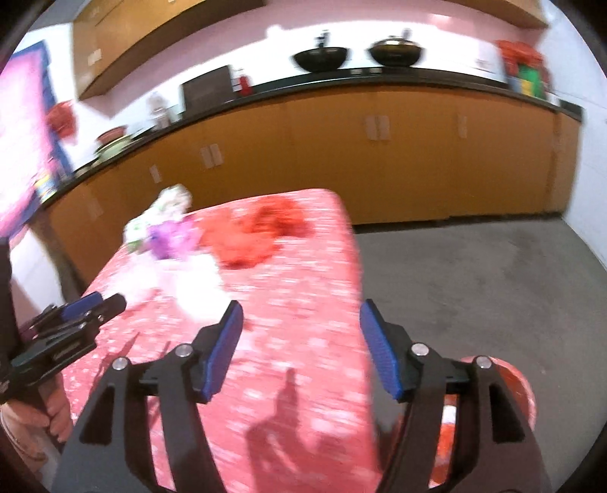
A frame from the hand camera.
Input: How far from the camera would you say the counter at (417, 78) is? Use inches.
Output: It's about 26.6 in away.
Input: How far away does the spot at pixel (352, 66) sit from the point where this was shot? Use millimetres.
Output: Looks like 1091 mm.
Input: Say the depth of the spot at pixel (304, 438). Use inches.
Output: It's 5.2 in away.
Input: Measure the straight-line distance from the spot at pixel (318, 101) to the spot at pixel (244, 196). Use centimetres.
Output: It's about 57.4 cm.
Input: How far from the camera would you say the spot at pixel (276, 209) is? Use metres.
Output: Close to 0.340 m.
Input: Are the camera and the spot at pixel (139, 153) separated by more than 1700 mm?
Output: no
